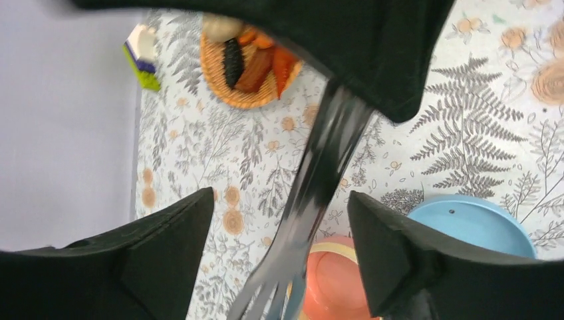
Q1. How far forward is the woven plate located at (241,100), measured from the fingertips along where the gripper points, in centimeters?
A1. 24.2 cm from the fingertips.

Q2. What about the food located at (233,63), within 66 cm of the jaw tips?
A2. Yes

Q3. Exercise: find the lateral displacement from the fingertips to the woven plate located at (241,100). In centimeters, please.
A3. 5.6 cm left, approximately.

